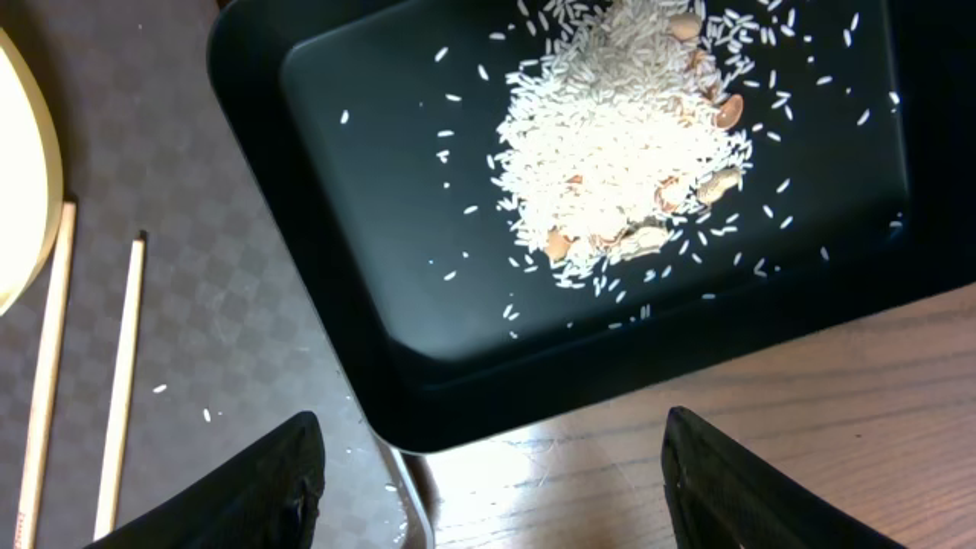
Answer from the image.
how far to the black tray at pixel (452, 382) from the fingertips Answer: Close to 5.9 in.
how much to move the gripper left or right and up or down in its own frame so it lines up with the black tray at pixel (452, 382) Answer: Move 0.6 in left and 3.1 in down.
